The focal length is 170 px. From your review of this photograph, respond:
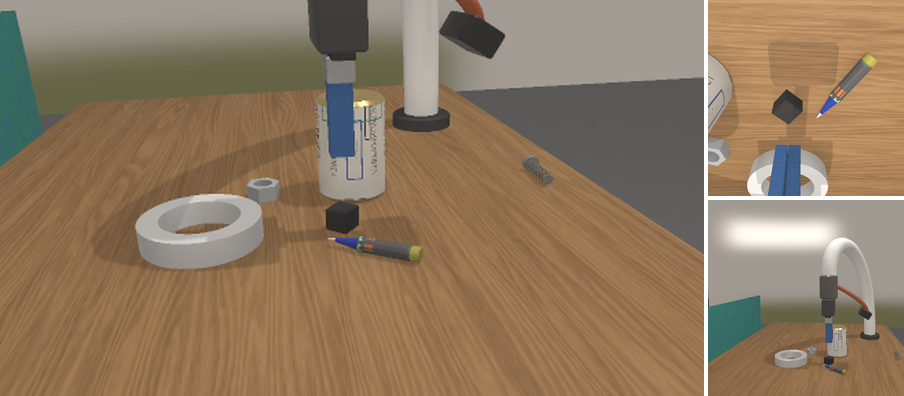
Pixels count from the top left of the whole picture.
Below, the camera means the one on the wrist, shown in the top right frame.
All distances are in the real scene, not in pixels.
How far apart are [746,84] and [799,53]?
0.220 ft

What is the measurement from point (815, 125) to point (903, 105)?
10.6 centimetres

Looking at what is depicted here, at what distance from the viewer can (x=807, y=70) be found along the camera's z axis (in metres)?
0.180

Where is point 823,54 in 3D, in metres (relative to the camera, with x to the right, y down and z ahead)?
(0.017, -0.043, 0.172)

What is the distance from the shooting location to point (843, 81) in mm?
178

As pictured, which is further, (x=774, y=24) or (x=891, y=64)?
(x=891, y=64)

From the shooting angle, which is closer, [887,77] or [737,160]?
[887,77]

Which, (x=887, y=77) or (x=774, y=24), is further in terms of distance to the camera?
(x=887, y=77)

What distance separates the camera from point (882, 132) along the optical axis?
0.230 metres

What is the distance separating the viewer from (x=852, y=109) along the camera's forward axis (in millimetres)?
209

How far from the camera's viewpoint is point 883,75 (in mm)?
186

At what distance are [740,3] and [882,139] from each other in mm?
228

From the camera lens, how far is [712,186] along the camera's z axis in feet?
0.931

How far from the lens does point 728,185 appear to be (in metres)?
0.283

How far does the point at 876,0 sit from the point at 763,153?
0.223m

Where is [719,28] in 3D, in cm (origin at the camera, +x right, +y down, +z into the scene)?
(-7.9, -6.3, 15.6)

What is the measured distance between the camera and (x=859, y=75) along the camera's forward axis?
6.70 inches
